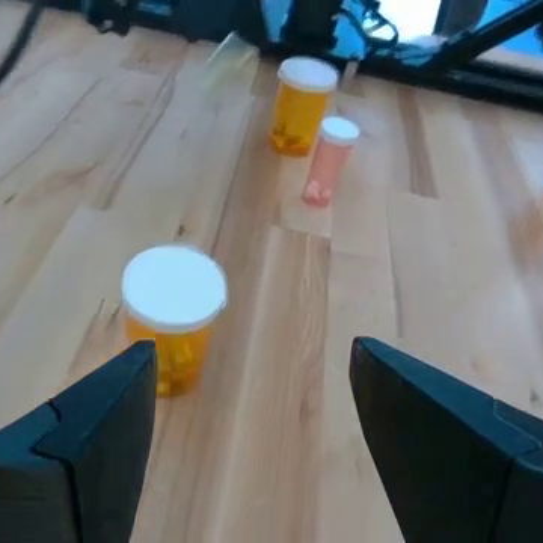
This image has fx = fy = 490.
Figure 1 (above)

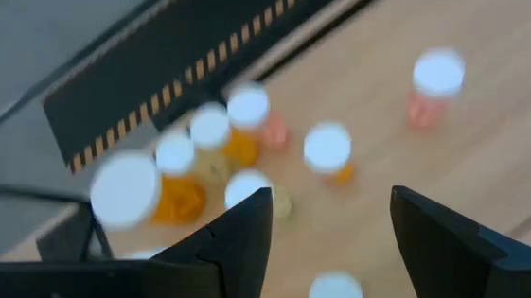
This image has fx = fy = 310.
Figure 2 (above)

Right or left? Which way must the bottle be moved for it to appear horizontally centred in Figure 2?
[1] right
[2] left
2
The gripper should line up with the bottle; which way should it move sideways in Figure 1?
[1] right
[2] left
2
